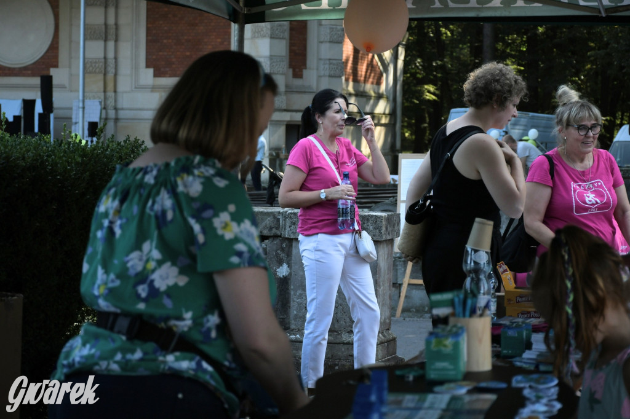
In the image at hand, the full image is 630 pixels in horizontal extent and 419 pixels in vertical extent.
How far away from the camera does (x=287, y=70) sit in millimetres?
46825

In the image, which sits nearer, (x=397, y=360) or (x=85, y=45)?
(x=397, y=360)

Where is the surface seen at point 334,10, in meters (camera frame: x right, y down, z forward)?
(0.15, -1.53, 11.46)

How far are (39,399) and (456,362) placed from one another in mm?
3431

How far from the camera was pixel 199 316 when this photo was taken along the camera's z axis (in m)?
3.69

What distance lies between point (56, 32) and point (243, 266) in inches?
1918

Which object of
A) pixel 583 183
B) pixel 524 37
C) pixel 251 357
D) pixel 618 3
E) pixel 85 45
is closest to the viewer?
pixel 251 357

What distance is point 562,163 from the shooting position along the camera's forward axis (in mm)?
8585

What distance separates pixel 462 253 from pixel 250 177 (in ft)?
119

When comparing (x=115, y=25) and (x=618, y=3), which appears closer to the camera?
(x=618, y=3)

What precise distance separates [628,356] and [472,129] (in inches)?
124

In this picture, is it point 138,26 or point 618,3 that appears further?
point 138,26

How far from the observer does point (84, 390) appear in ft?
12.4

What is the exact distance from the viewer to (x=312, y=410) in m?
3.66

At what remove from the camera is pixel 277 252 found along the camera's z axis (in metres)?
11.8

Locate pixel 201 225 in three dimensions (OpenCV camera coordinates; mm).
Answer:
(-275, 38, 3603)

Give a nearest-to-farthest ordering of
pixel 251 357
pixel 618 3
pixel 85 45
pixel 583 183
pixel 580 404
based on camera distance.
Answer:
pixel 251 357 < pixel 580 404 < pixel 583 183 < pixel 618 3 < pixel 85 45

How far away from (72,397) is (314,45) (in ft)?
145

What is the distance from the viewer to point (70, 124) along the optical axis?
49.4 meters

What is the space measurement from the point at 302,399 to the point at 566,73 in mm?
51916

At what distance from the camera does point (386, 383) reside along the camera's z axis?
11.5 ft

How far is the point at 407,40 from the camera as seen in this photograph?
201 ft

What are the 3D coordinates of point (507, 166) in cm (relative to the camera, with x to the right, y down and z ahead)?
(93, -21, 722)
